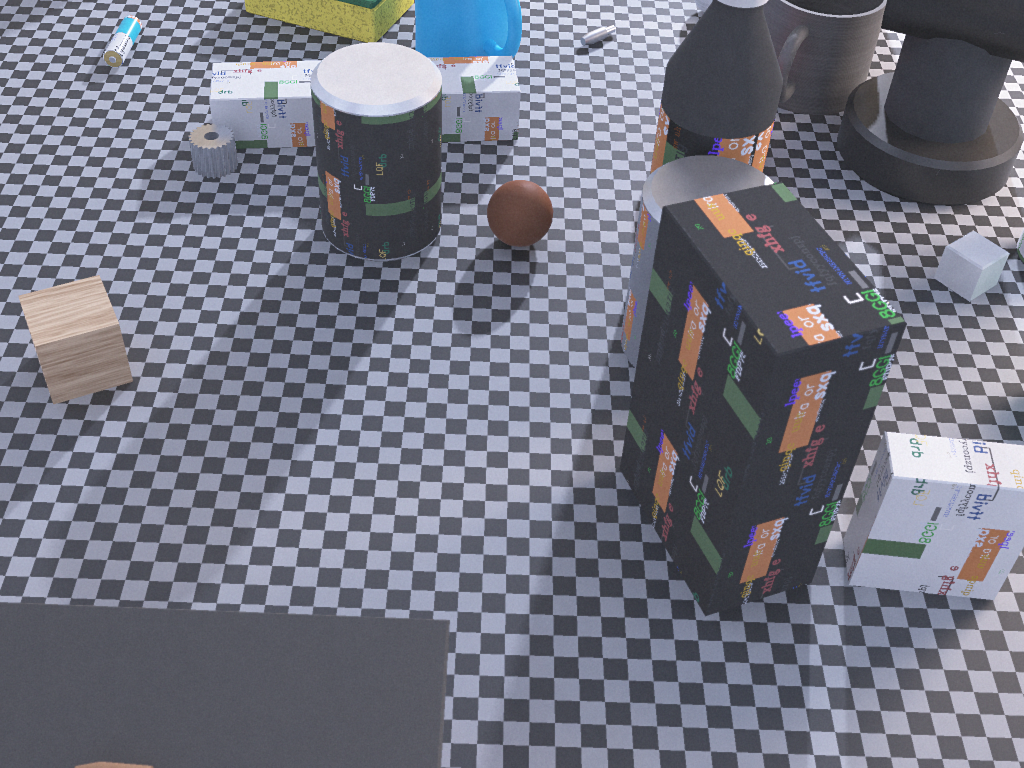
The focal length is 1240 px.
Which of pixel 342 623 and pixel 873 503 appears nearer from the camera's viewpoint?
pixel 342 623

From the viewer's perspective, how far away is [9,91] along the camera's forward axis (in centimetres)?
86.1

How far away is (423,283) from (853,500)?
27.8 centimetres

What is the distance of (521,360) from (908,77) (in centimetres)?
32.6

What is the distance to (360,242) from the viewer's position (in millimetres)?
736

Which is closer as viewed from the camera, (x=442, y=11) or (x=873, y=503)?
(x=873, y=503)

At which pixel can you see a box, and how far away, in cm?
[938, 517], 55.4 cm

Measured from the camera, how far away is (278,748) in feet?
1.28

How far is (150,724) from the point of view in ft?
1.30

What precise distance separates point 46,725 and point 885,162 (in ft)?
2.04

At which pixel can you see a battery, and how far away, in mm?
(122, 41), 889 mm

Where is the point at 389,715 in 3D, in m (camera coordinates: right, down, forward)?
(-0.040, 0.108, 0.401)

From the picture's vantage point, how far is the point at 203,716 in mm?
398

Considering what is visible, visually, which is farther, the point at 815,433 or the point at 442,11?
the point at 442,11

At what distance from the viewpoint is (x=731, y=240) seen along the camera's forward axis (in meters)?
0.51

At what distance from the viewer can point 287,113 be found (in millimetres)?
810

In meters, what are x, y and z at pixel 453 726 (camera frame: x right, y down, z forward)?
(-0.025, 0.148, 0.533)

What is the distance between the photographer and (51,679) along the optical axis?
40.5cm

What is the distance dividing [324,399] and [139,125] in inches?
11.59
